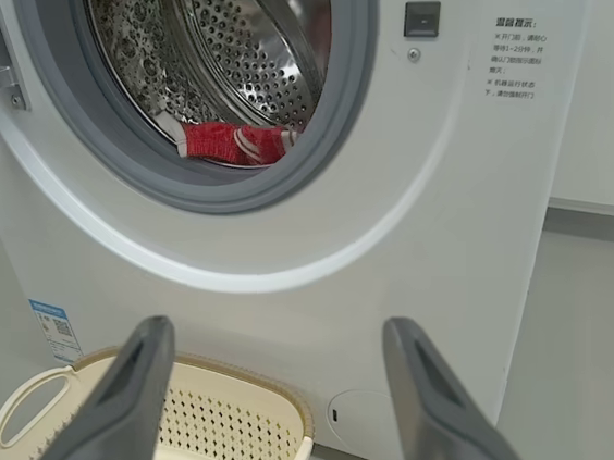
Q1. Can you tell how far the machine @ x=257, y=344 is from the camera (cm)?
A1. 52.4 centimeters

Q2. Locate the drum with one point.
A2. x=243, y=39

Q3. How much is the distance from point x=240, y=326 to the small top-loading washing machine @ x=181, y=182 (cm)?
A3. There isn't a small top-loading washing machine in this view.

